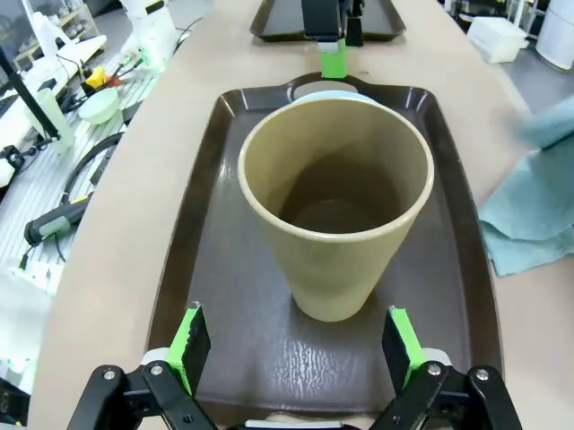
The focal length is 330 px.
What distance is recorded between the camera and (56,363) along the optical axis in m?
0.253

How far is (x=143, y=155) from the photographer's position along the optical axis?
399 millimetres

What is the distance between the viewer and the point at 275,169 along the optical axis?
0.595 ft

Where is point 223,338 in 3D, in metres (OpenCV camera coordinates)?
(-0.056, 0.097, 0.257)

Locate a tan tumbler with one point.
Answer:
(336, 206)

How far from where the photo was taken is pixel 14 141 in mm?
655

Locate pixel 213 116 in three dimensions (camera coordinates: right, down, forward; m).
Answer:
(-0.096, -0.132, 0.381)

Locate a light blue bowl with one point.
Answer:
(338, 95)

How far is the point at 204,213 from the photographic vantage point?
326 millimetres

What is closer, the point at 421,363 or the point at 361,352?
the point at 421,363

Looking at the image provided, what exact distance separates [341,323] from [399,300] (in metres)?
0.054

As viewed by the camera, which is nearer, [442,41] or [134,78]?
[442,41]

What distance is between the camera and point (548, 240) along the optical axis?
271 millimetres

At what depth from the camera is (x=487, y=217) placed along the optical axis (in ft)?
0.936

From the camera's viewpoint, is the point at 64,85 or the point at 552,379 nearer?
the point at 552,379

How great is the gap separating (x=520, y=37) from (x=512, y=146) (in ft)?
7.993

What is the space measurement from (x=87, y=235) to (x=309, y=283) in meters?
0.306

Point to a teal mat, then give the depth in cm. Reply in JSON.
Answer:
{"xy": [534, 206], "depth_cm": 28.2}

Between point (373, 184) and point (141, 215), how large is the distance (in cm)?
26.5

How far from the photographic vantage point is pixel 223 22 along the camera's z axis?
0.614m
